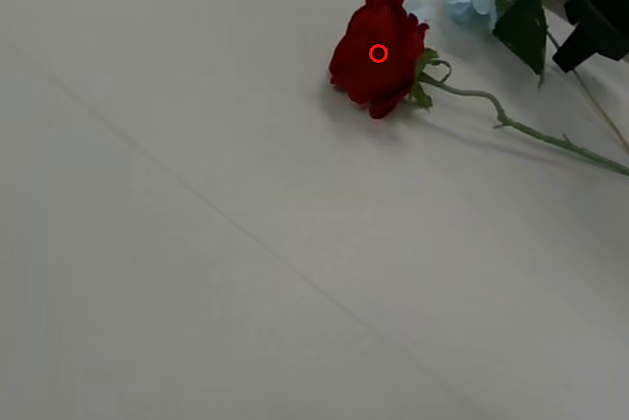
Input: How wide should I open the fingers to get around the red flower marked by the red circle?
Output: 5.7cm
